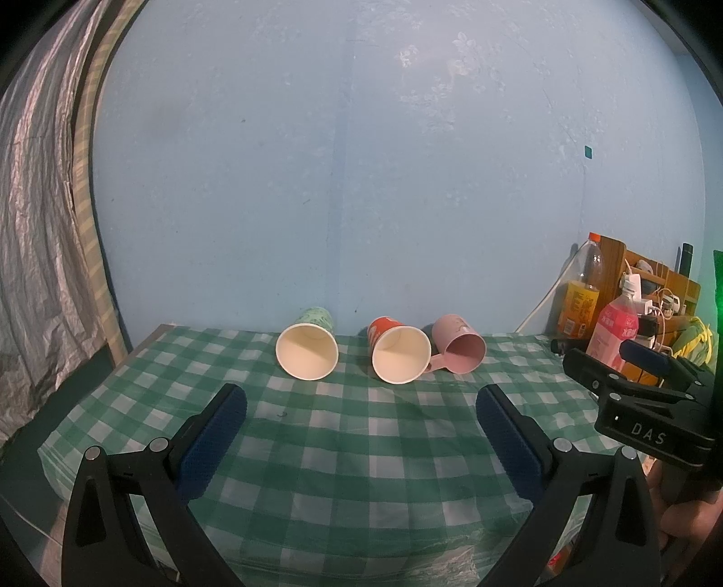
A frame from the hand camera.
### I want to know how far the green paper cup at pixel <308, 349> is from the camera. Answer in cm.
About 40.7 cm from the camera.

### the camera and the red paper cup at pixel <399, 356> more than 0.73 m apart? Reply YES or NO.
NO

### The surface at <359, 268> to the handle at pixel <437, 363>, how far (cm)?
Approximately 21.0 cm.

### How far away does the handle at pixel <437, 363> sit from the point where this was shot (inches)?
Depth: 16.5 in.

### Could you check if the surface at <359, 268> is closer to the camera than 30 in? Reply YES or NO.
YES

